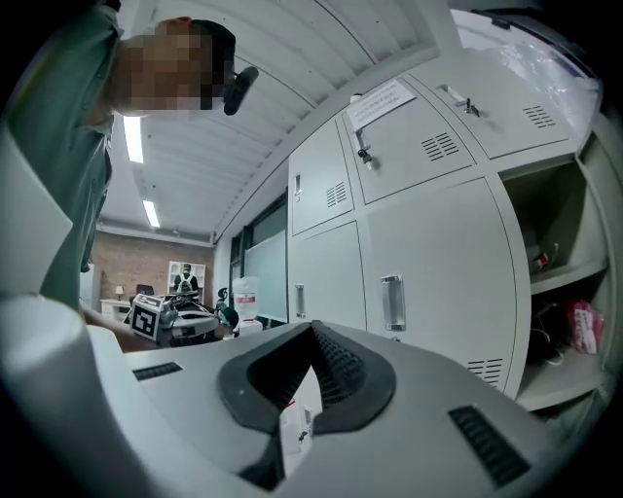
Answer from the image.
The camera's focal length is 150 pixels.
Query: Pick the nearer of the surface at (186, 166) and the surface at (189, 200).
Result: the surface at (186, 166)
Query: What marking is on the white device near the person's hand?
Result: It has a black and white square marker pattern on it.
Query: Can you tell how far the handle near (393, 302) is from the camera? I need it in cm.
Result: 25.5 cm
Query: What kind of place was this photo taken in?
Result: It is an indoor room with a bank of grey metal lockers and strip lights on the ceiling.
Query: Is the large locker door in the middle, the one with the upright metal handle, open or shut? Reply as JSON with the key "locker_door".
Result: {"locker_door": "shut"}
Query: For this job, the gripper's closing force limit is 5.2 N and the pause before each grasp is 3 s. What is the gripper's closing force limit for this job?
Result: 5.2 N
